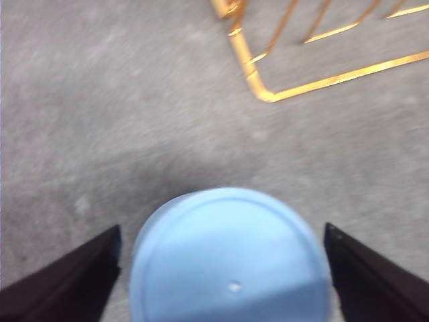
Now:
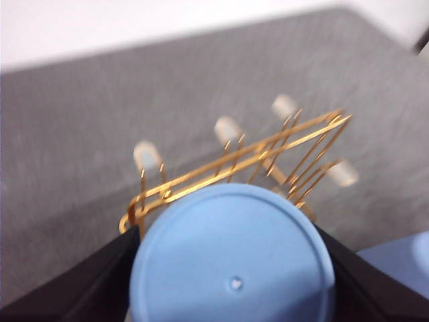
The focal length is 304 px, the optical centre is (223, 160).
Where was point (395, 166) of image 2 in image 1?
out of view
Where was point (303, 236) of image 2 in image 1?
moved
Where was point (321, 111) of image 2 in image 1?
out of view
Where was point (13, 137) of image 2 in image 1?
out of view
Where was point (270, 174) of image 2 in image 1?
out of view
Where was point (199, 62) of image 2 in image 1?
out of view
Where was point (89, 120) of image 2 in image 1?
out of view
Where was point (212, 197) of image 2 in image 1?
moved
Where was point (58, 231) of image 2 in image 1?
out of view
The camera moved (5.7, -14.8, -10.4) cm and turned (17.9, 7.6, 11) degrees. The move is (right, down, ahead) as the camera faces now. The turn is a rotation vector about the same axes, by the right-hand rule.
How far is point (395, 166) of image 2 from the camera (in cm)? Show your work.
Match in image 1: out of view, so can't triangulate
Estimated depth ~ 52.0 cm
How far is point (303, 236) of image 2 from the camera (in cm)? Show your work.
Match in image 1: it moved, so can't triangulate
Estimated depth ~ 9.3 cm
